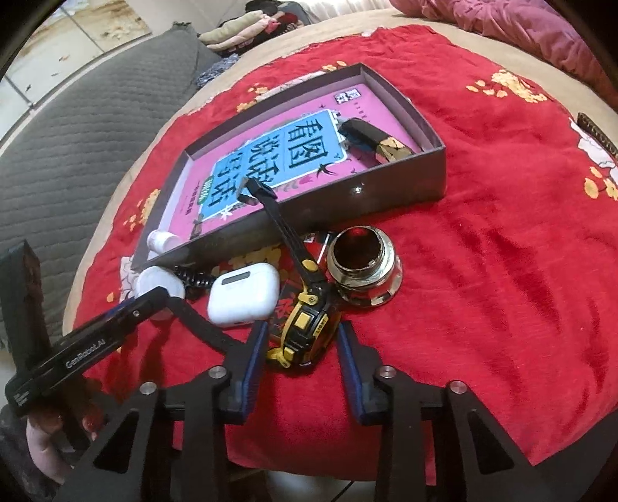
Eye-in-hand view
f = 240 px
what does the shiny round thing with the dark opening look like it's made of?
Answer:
it looks like shiny, polished metal.
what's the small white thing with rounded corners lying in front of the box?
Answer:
it looks like a case for wireless earbuds.
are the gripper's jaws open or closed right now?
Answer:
they're open
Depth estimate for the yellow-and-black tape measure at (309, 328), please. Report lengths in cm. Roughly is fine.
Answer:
roughly 10 cm
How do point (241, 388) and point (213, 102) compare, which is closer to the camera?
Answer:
point (241, 388)
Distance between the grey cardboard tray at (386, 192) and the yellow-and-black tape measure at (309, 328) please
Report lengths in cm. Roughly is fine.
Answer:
roughly 9 cm
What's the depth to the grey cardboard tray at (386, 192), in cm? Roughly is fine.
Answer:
roughly 14 cm
